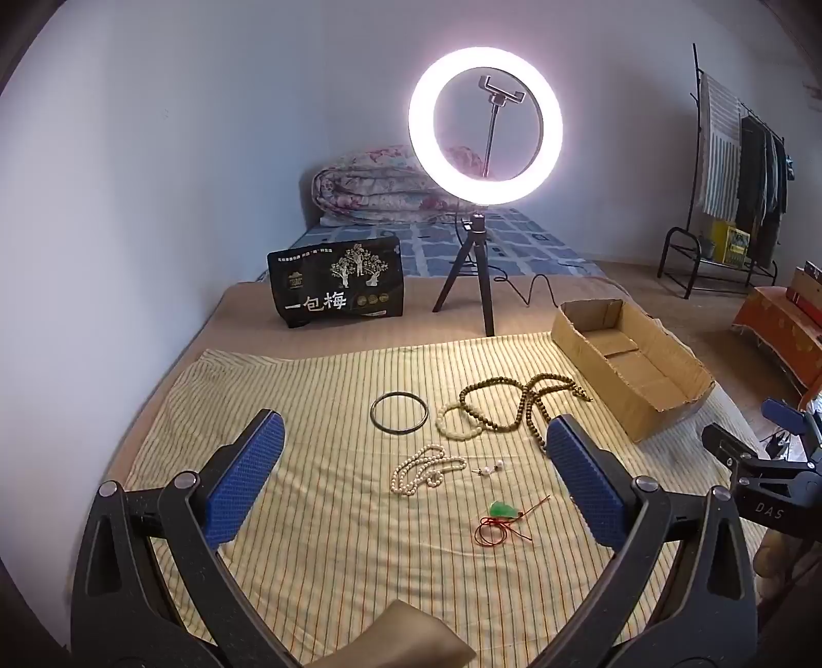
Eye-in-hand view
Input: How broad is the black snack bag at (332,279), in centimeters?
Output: 12.7 cm
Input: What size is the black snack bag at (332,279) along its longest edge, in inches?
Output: 9.2 in
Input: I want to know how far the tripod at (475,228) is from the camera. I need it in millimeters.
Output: 493 mm
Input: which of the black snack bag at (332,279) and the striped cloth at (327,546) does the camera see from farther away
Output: the black snack bag
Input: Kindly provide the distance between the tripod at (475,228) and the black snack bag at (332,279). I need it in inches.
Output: 10.0 in
